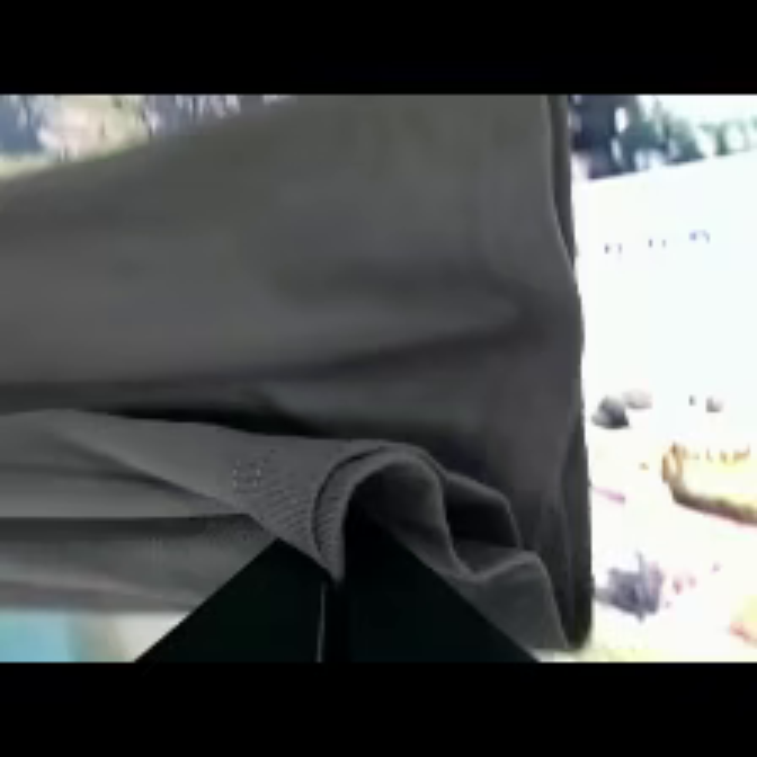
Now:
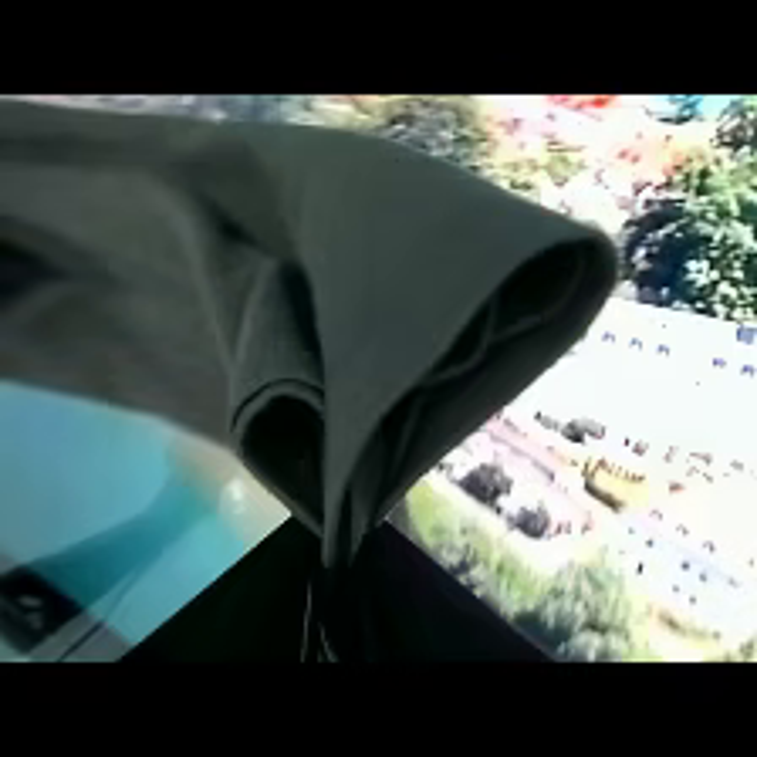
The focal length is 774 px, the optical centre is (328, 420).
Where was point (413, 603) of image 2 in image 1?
on the gripper
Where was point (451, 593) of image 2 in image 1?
on the gripper
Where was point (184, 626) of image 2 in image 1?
on the gripper
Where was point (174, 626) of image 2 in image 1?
on the gripper
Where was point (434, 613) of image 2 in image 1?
on the gripper
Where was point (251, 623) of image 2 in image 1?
on the gripper
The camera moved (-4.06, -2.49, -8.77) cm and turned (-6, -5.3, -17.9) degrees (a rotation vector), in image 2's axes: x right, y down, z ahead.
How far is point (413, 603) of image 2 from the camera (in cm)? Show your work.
Match in image 1: it moves with the camera, so can't triangulate
Depth ≈ 13.7 cm
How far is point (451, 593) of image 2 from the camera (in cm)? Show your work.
Match in image 1: it moves with the camera, so can't triangulate
Depth ≈ 14.5 cm
